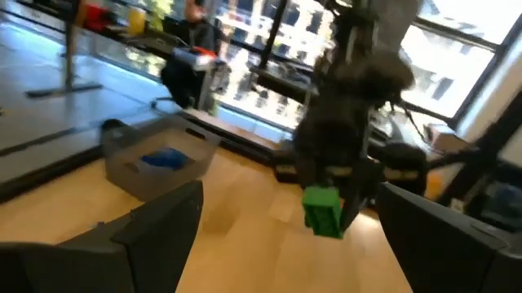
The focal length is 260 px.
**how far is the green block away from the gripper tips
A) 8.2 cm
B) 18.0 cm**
B) 18.0 cm

